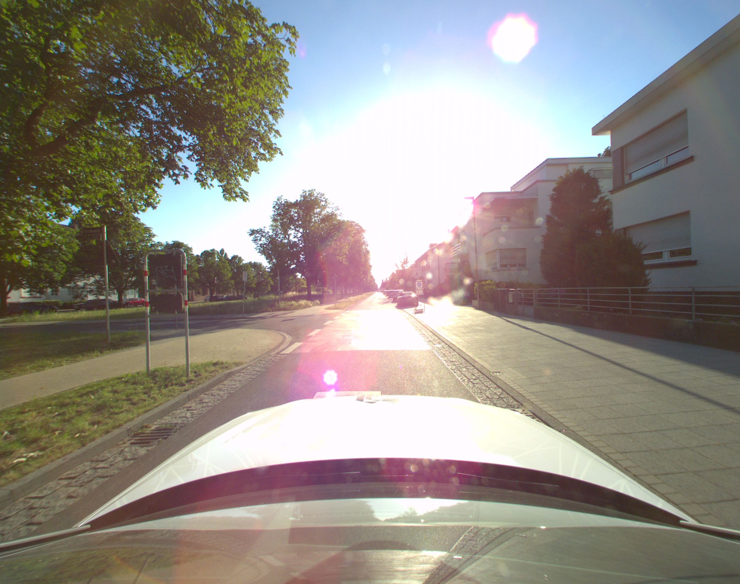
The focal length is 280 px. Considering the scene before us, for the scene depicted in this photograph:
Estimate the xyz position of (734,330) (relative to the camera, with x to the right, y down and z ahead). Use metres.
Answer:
(6.52, 0.71, 5.02)

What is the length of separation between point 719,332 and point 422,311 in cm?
1373

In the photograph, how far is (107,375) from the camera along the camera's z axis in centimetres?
508

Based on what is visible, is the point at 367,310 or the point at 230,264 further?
the point at 230,264

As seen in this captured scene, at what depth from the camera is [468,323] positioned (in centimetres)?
1117

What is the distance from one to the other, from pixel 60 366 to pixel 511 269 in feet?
78.0

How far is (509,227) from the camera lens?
2425cm

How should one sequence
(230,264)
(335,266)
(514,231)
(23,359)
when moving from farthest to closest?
(230,264) > (335,266) > (514,231) > (23,359)

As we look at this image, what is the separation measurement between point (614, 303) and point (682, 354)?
13.5 feet

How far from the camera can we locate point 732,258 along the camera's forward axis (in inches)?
291

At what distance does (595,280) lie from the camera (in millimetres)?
8835

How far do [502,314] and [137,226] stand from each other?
15.4 m

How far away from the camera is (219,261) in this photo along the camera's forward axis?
184ft

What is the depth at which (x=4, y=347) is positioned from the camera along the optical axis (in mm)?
7049

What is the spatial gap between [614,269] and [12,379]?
46.7ft

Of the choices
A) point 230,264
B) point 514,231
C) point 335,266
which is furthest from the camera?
point 230,264

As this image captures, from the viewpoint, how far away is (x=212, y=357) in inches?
263

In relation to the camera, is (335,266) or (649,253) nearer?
(649,253)

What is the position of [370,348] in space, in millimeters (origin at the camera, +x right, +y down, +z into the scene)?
(-113, 1518, 7303)

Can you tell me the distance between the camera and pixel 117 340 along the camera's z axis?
8.25 m

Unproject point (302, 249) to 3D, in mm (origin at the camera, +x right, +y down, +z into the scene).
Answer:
(-8229, -4514, 31318)

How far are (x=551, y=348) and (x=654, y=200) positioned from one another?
763 centimetres

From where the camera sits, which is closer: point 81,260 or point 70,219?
point 70,219
